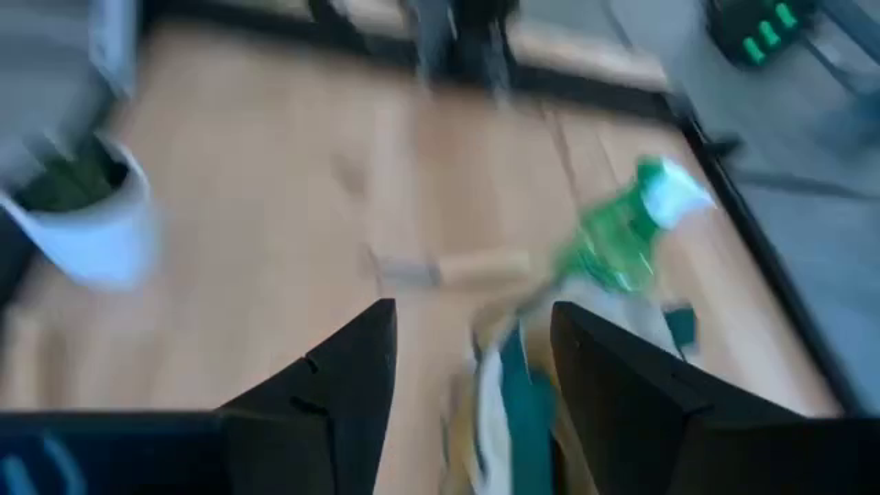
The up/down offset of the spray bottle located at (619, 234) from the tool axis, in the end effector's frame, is 7.5cm down.
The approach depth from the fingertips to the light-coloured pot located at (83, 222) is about 16.5cm.
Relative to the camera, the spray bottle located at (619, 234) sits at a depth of 39.6cm.
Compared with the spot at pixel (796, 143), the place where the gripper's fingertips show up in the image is lower.
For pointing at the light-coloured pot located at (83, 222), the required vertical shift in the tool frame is down.
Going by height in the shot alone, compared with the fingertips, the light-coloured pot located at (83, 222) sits higher.
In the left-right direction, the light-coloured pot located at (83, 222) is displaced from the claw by 23.1cm left.
